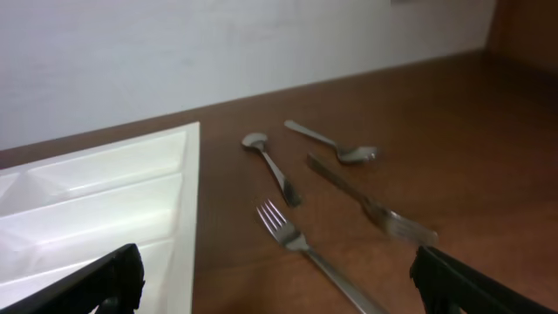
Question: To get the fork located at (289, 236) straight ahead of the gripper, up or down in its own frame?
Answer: down

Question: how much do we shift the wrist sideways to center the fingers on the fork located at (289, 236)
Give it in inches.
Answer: right 0.5 in

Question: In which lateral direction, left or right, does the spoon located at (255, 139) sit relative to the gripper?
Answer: left

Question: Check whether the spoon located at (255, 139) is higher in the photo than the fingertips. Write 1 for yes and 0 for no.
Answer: 1

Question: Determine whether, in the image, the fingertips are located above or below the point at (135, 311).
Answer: above

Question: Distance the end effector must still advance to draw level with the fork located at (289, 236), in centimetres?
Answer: about 16.5 cm

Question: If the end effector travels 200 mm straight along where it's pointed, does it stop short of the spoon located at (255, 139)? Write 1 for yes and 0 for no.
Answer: 1

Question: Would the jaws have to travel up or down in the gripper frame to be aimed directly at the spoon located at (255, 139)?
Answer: down

